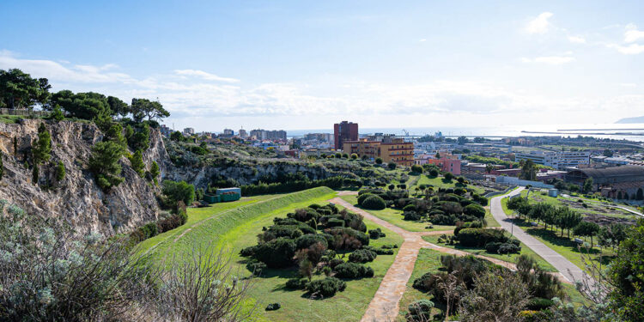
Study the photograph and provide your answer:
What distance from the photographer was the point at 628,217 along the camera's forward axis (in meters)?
46.6

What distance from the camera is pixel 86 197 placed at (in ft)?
98.7

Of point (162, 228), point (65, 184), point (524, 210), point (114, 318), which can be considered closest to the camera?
point (114, 318)

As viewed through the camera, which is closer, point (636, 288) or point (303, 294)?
point (636, 288)

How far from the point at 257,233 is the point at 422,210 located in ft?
76.4

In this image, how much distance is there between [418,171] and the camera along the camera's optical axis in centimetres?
7606

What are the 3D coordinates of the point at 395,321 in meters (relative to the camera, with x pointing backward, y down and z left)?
(-16.66, 7.74, -3.54)

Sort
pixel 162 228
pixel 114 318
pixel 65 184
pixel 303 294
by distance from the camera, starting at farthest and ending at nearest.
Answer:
pixel 162 228
pixel 65 184
pixel 303 294
pixel 114 318

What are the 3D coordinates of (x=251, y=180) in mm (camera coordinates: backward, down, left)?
(-60969, 3487, 12507)

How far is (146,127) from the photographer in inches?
1945

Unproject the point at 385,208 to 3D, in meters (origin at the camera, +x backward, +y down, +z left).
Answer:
(-51.03, 6.98, -9.45)

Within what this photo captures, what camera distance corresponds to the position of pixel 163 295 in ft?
28.0

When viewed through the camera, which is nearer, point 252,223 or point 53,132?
point 53,132

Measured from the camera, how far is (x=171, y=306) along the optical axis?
796 centimetres

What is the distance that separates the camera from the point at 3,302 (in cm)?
712

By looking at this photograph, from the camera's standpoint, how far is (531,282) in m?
18.4

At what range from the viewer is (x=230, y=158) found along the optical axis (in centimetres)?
6344

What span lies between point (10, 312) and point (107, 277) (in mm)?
1728

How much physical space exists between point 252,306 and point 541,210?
118 feet

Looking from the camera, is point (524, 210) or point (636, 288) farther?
point (524, 210)

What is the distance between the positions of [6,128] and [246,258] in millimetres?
21501

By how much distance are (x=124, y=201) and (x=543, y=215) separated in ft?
147

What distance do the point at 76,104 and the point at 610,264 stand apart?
54.6 meters
